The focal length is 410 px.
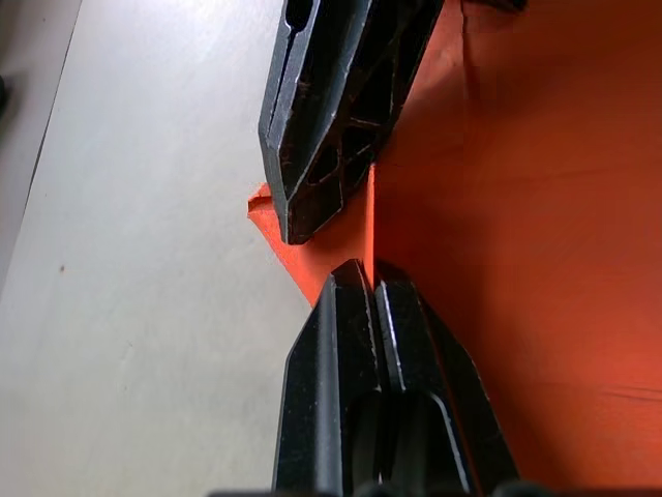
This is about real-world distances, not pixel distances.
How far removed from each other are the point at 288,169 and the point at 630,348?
0.076 m

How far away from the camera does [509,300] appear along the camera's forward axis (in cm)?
8.6

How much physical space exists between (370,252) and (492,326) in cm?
3.1

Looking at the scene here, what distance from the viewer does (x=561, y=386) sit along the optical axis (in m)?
0.078

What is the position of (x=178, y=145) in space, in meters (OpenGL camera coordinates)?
(-0.062, 0.041, -0.165)

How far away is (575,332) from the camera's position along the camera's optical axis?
0.260 ft

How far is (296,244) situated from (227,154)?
52mm

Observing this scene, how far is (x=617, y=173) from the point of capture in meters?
0.082

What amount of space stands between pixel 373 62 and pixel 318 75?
1.1cm

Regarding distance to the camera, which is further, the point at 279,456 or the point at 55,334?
the point at 55,334

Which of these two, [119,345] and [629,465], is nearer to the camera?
[629,465]

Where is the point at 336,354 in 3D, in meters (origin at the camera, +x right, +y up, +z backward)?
(0.001, -0.017, -0.063)

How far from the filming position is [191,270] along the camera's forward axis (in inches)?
5.57

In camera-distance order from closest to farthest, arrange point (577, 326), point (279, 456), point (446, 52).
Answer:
point (279, 456) < point (577, 326) < point (446, 52)

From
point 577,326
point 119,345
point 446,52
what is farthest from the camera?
point 119,345

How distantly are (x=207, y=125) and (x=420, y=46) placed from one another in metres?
0.100

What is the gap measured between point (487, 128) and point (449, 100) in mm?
13

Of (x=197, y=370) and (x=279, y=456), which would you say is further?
(x=197, y=370)

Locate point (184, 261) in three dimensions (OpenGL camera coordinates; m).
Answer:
(-0.052, -0.006, -0.145)

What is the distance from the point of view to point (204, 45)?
0.174 meters

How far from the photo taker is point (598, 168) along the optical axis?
3.30 inches

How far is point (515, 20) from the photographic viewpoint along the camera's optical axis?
10.0 cm

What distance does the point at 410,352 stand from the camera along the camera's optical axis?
6.3cm
